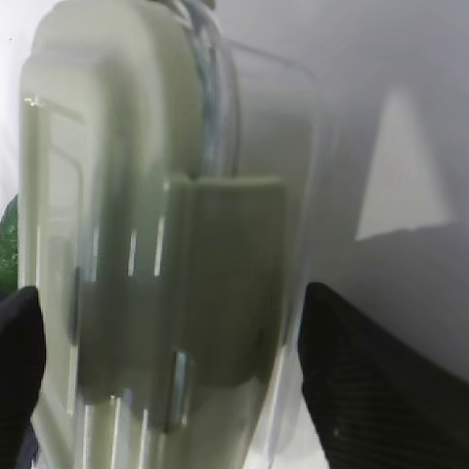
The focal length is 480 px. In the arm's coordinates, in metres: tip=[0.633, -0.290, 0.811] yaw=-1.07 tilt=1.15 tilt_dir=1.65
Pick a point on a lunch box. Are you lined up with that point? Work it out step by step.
Lunch box: pixel (152, 245)
Where the gripper would land if lowered straight down: (274, 302)
Gap right in the picture ≈ 0.025 m (as if seen from straight overhead; perspective puts the point's pixel left of the landing spot)
Gap up in the picture ≈ 0.021 m
Picture right, in the arm's axes = (cos(yaw), sin(yaw)) = (cos(-1.07), sin(-1.07)) = (0.480, -0.877)
Picture up, in the arm's axes = (-sin(yaw), cos(yaw)) = (0.877, 0.480)
Move = gap right × picture right + gap up × picture up = 0.025 × (0.480, -0.877) + 0.021 × (0.877, 0.480) = (0.030, -0.012) m
Goal = tip + move = (0.633, -0.290) + (0.030, -0.012) = (0.663, -0.302) m
Length of the move = √(0.030² + (-0.012)²) = 0.032 m
Lined up (within 0.02 m)? 0.032 ≥ 0.02, so no
